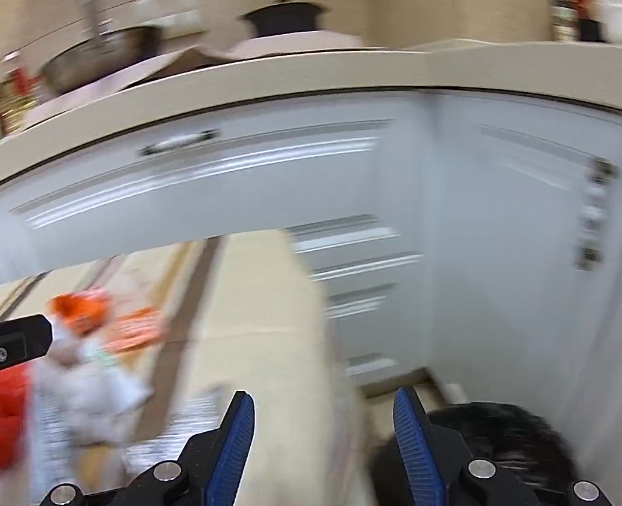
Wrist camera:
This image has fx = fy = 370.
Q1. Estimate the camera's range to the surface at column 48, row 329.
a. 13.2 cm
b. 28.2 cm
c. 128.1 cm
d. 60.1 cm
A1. a

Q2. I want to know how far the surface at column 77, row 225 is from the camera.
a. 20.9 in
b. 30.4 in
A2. a

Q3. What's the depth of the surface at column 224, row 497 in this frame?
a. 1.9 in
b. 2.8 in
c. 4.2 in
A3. b

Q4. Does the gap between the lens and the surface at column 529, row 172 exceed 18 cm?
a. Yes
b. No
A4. a

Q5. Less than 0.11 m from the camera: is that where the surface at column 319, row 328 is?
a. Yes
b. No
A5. b

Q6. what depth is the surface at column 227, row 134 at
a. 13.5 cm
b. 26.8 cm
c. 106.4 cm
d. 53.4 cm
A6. d

